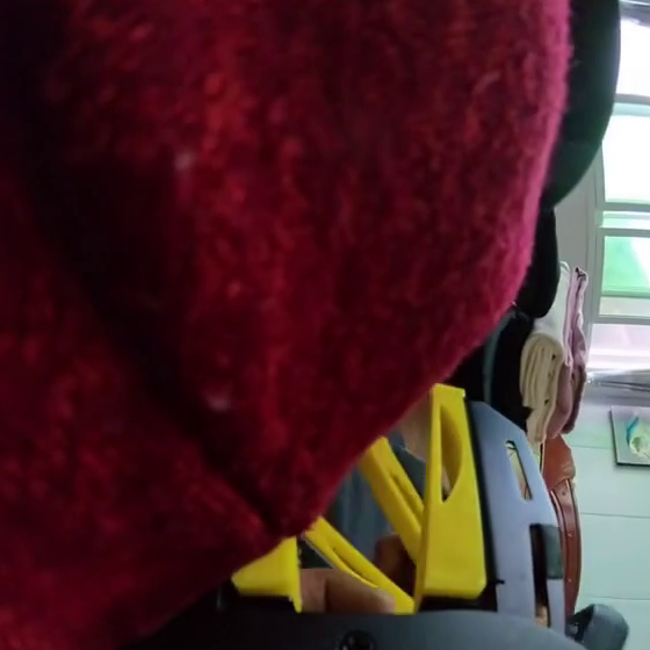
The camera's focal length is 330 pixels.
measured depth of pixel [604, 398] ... 260 cm
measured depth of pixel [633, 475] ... 185 cm
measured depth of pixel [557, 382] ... 64 cm
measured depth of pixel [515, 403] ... 70 cm
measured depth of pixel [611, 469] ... 202 cm
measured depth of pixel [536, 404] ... 67 cm
